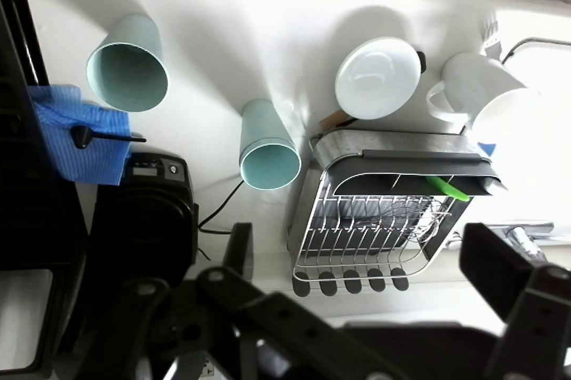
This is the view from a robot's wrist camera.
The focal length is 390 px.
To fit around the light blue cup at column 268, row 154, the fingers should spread 75mm.
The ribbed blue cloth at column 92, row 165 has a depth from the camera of 637mm.
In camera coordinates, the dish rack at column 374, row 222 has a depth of 780mm.
